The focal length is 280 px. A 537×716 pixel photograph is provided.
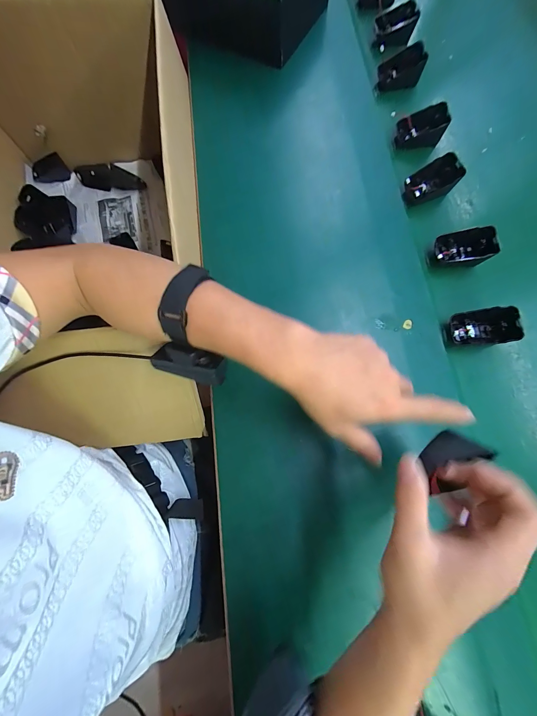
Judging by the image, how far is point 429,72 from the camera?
1.125 m

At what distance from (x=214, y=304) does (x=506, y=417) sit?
0.374 metres

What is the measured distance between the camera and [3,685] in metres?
0.184

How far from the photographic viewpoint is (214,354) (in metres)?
0.259

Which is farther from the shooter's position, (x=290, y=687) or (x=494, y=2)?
(x=494, y=2)

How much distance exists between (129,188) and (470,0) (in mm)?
1357

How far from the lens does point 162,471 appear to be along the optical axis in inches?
16.08

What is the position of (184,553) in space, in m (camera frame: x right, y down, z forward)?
(-0.110, 0.258, 0.370)

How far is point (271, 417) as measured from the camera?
0.407 meters

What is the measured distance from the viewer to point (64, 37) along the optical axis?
414 millimetres

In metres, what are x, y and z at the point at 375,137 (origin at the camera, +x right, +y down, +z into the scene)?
(0.176, -0.364, 0.462)

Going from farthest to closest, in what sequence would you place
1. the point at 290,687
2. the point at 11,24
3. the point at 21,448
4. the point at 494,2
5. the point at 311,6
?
the point at 494,2 > the point at 311,6 > the point at 11,24 > the point at 21,448 > the point at 290,687

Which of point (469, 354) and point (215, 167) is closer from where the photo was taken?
point (469, 354)

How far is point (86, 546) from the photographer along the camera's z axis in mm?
280

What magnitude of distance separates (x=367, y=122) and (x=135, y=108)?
1.411ft

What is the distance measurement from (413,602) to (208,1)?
0.771m

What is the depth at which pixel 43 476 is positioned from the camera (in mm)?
249

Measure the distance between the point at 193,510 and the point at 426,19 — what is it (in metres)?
1.739

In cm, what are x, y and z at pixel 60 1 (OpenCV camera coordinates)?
(-28.7, -49.2, 38.7)

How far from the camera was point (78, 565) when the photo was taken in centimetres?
26.7

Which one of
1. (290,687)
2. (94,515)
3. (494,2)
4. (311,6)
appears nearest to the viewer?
(290,687)

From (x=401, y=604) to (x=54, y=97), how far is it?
84.3cm

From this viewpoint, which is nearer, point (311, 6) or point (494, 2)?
point (311, 6)
